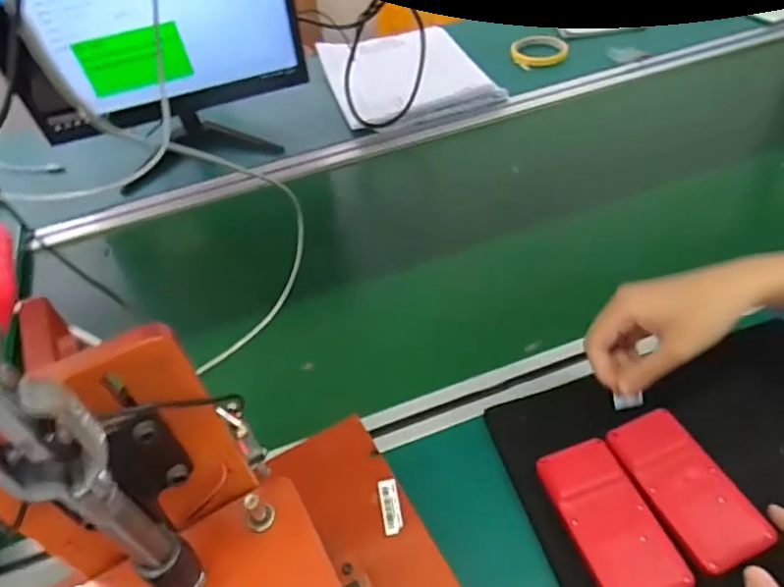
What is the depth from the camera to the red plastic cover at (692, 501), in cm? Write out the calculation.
Edge pixels: (635, 418), (745, 560)
Real size across the line of sight ~ 13.8 cm
Apparent size = sqrt((745 - 635)**2 + (560 - 418)**2) = 180 px
Focal length ~ 590 px
Distance from the camera = focal length * real size / apparent size = 590 * 13.8 / 180 = 45.2 cm
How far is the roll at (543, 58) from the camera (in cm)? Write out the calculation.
Edge pixels: (510, 55), (569, 46)
Real size across the line of sight ~ 10.2 cm
Apparent size = sqrt((569 - 510)**2 + (55 - 46)**2) = 60 px
Distance from the camera = focal length * real size / apparent size = 590 * 10.2 / 60 = 100.3 cm
